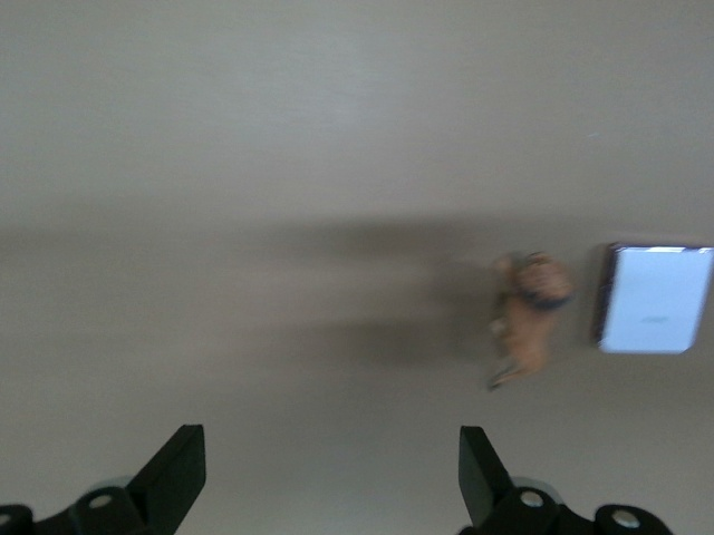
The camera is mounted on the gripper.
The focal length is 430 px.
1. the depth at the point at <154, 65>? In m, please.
0.295
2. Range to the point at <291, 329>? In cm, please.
34.7
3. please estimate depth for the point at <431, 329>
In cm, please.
34.7
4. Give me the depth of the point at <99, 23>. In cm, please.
28.8
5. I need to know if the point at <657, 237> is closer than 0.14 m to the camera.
no
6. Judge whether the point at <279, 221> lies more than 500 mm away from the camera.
no
